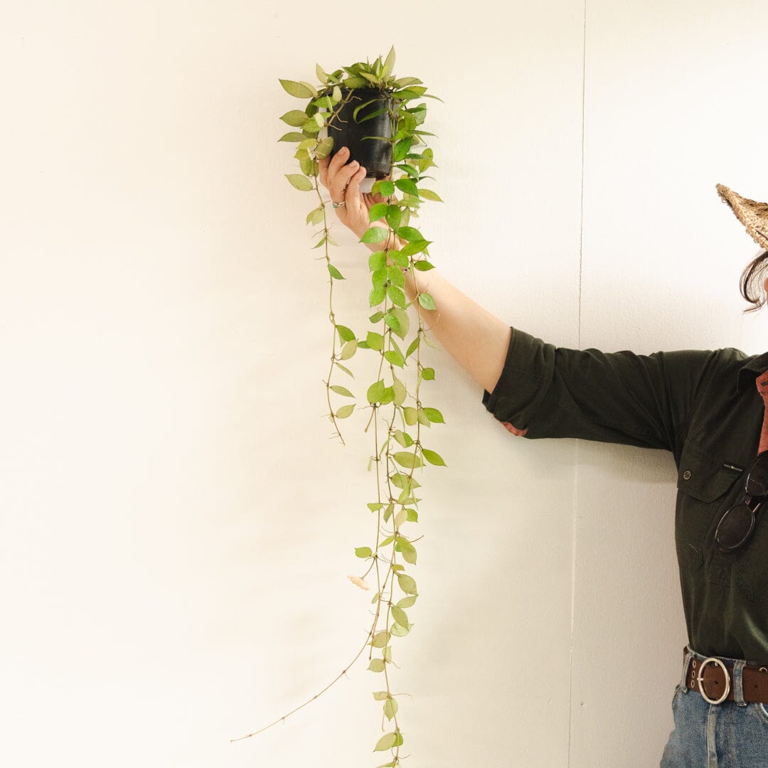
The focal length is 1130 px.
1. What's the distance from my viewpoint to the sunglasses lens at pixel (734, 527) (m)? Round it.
Approximately 1.5 meters.
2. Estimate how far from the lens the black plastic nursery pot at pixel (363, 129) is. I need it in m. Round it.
Approximately 1.5 meters.
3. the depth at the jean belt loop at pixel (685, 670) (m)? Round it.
Approximately 1.6 meters.
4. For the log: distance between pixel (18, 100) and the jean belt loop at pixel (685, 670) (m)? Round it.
Approximately 1.2 meters.
